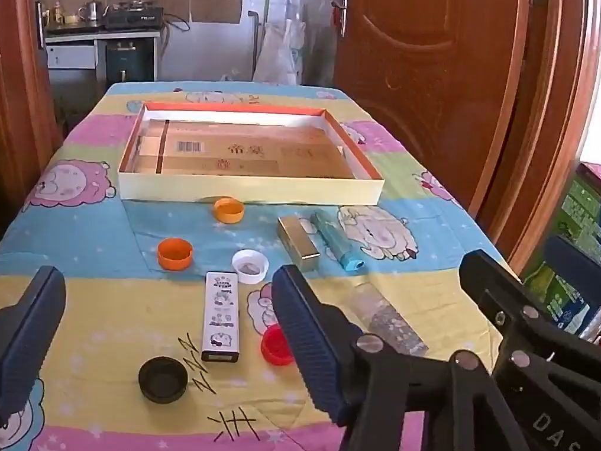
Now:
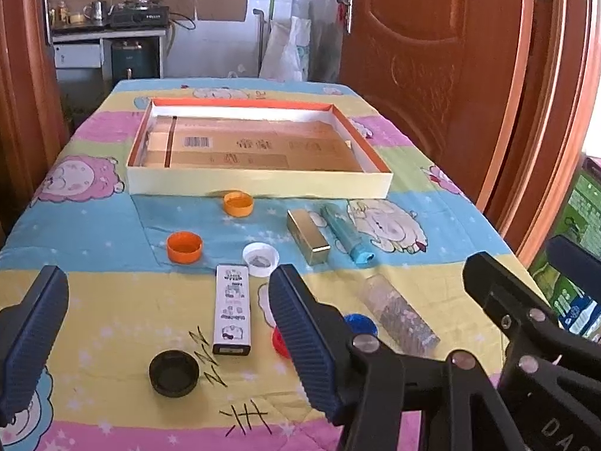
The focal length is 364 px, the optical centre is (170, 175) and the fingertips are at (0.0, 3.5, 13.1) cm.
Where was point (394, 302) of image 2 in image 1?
[383, 310]
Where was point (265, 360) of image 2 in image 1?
[253, 367]
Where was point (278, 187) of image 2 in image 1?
[269, 193]
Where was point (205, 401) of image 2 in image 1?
[194, 407]
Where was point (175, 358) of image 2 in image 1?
[164, 364]
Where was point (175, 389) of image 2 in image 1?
[164, 395]
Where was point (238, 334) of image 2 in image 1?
[227, 341]
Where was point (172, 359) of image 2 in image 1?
[161, 366]
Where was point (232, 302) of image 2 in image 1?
[221, 309]
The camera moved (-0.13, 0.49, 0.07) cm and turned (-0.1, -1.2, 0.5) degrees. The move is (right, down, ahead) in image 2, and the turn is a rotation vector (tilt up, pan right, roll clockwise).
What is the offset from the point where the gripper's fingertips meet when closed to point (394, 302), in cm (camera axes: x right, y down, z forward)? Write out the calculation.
In image 1: (383, 310)
Lens distortion: too large to triangulate
Depth ≈ 22.0 cm
Right of the camera ≈ 16.6 cm
Down from the camera ≈ 9.4 cm
From the fingertips = (right, down, depth) − fingertips = (16.6, 9.4, 22.0) − (0.0, 3.5, 13.1) = (16.6, 5.9, 8.9) cm
Between the fingers? no
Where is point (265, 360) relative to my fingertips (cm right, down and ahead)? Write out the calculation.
In image 1: (253, 367)
Lens distortion: too large to triangulate
Depth ≈ 21.1 cm
Right of the camera ≈ 6.2 cm
Down from the camera ≈ 12.1 cm
From the fingertips = (right, down, depth) − fingertips = (6.2, 12.1, 21.1) − (0.0, 3.5, 13.1) = (6.2, 8.6, 8.0) cm
Between the fingers? no
